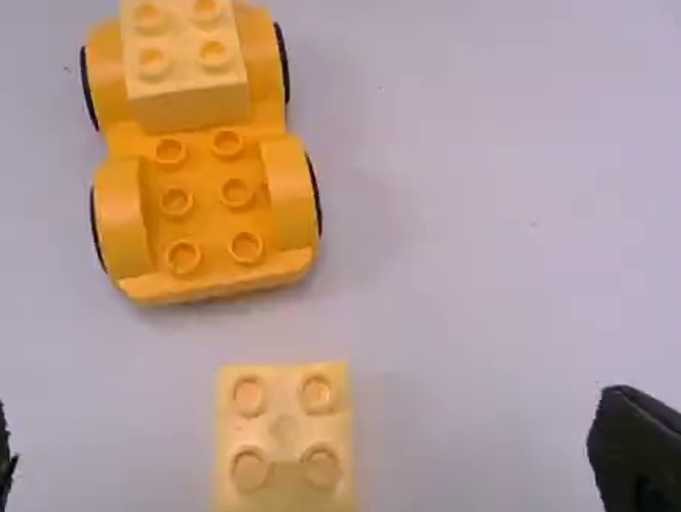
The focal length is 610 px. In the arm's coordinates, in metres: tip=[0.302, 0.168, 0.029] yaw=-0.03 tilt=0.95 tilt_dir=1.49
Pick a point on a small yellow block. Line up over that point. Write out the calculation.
Small yellow block: at (285, 497)
Spot straight below the gripper: (290, 458)
Gap right in the image ≈ -0.001 m
Gap up in the image ≈ -0.008 m
Image right, in the arm's axes = (cos(yaw), sin(yaw)) = (cos(-0.03), sin(-0.03)) = (1.000, -0.030)
Image up, in the arm's axes = (-sin(yaw), cos(yaw)) = (0.030, 1.000)
Move = gap right × image right + gap up × image up = -0.001 × (1.000, -0.030) + (-0.008) × (0.030, 1.000) = (-0.001, -0.008) m
Goal = tip + move = (0.302, 0.168) + (-0.001, -0.008) = (0.301, 0.160) m
Length of the move = √((-0.001)² + (-0.008)²) = 0.008 m
Lined up already (within 0.02 m)? 0.008 < 0.02, so yes
